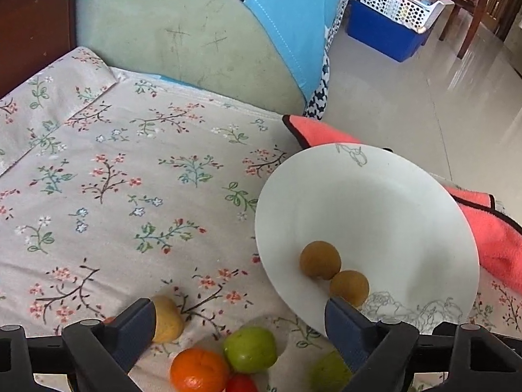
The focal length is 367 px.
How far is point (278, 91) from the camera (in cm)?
40.9
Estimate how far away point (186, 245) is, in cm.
27.3
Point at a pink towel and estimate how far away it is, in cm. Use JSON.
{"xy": [506, 250], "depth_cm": 29.5}
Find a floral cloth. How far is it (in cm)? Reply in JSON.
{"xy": [70, 196], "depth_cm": 28.1}
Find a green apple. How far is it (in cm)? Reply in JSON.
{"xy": [250, 348], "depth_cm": 20.3}
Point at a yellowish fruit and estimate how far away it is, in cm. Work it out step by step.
Location: (169, 319)
Edge pixels: (167, 295), (168, 343)
Size in pixels = sqrt((168 - 167)**2 + (343 - 295)**2) = 48 px
Real size ~ 2.9 cm
Depth = focal length * real size / size in pixels = 367 * 2.9 / 48 = 22.2 cm
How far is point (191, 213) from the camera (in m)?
0.296
